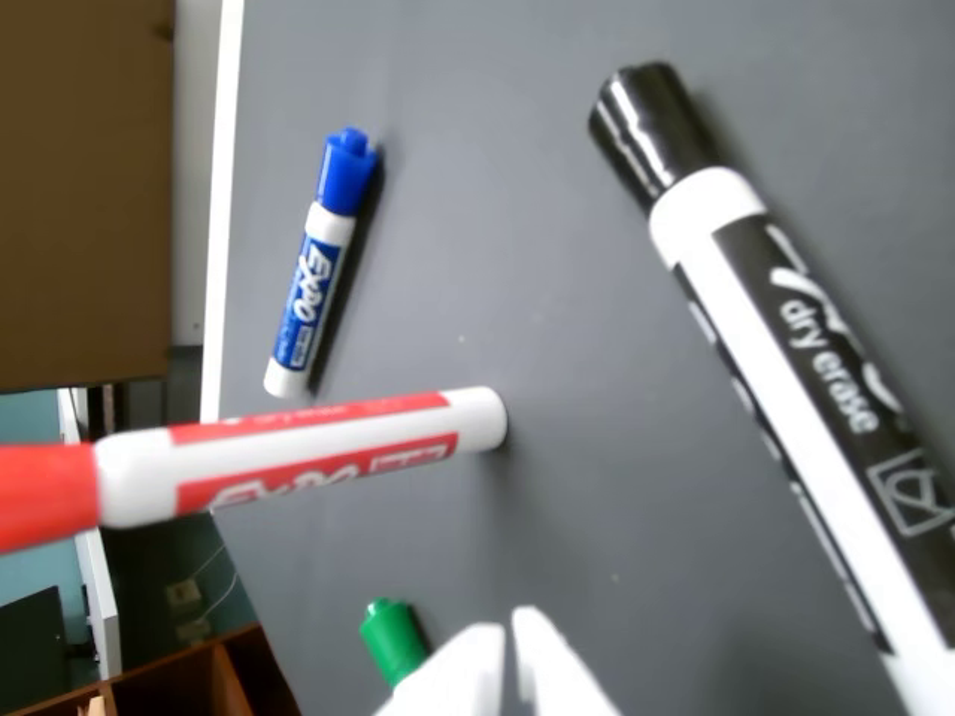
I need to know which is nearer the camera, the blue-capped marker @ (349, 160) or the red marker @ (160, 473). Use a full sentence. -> Comparing the blue-capped marker @ (349, 160) with the red marker @ (160, 473), the nearer to the camera is the red marker.
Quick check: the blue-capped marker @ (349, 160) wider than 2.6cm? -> no
